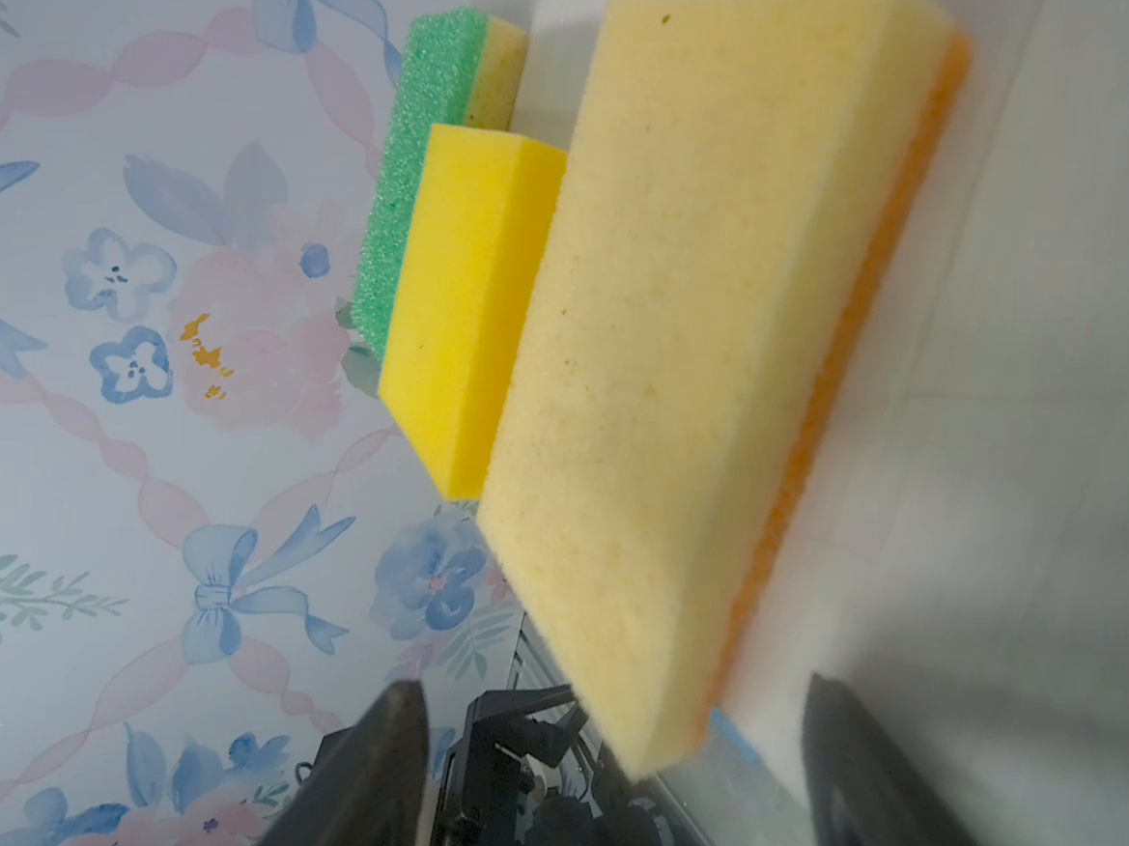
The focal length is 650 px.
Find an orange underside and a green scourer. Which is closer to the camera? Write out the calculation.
Orange underside: at (956, 62), depth ≈ 9.1 cm
Green scourer: at (461, 70), depth ≈ 20.7 cm
Depths: 9.1 < 20.7
Closer to the camera: orange underside
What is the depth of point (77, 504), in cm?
55.3
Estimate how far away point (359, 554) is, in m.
0.71
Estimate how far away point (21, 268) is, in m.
0.50
